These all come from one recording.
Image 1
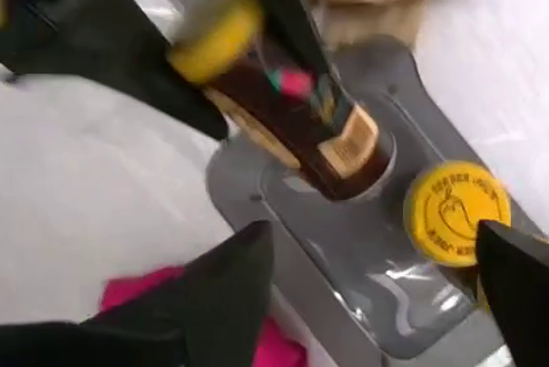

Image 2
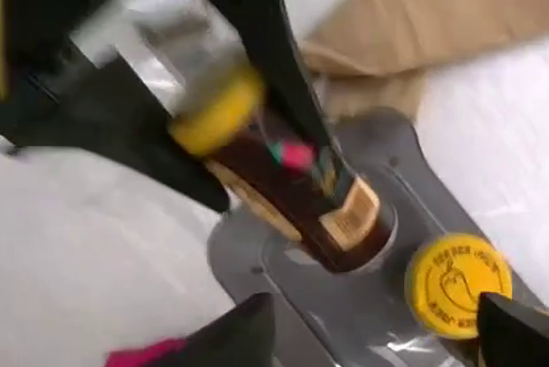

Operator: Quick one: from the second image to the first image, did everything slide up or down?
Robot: Up
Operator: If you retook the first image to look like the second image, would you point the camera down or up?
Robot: Up
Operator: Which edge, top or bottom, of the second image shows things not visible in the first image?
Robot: Top
